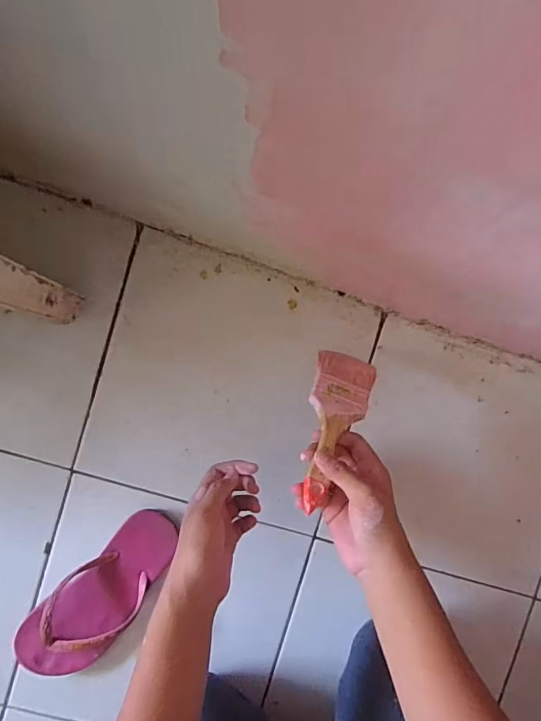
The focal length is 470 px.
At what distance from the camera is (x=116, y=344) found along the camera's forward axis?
1.863 ft

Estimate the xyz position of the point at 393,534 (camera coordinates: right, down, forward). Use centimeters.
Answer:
(10.6, 15.0, 39.0)

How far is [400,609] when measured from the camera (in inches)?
14.63

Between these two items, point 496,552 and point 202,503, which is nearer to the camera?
point 202,503

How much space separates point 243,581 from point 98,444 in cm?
23.9

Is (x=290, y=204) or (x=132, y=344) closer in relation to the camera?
(x=290, y=204)

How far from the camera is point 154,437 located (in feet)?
1.870

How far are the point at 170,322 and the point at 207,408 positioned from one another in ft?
0.362

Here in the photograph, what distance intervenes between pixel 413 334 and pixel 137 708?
1.539 ft

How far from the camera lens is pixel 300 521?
0.560m

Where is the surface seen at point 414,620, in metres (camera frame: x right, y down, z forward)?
(0.119, 0.214, 0.365)

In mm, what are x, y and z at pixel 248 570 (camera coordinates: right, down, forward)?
(-27, 253, 547)

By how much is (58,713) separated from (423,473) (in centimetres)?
54.7

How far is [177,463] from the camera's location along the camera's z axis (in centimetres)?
56.5

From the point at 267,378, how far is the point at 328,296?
0.122m

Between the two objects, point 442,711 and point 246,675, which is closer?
point 442,711

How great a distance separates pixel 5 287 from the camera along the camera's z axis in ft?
1.261

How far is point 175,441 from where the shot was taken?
1.866ft

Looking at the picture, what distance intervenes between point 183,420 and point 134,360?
0.091 m

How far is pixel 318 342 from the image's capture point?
0.572 meters

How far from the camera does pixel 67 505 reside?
558mm
